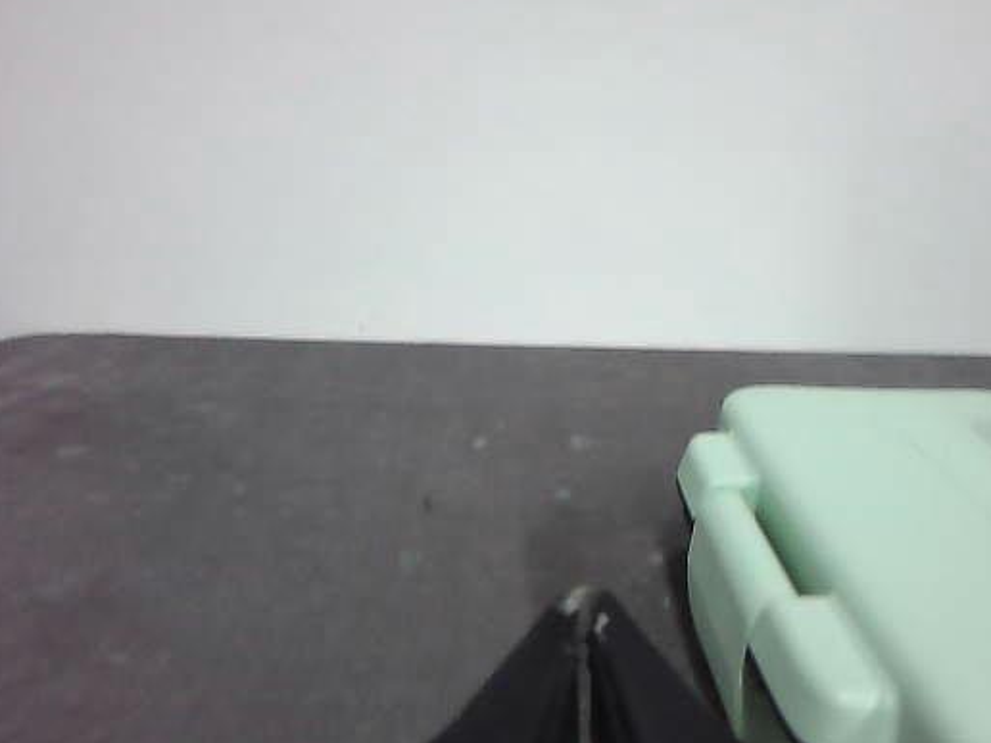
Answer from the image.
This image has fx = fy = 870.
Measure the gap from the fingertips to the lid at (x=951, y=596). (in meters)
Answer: around 0.183 meters
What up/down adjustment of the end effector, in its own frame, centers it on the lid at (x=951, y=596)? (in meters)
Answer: 0.075 meters down
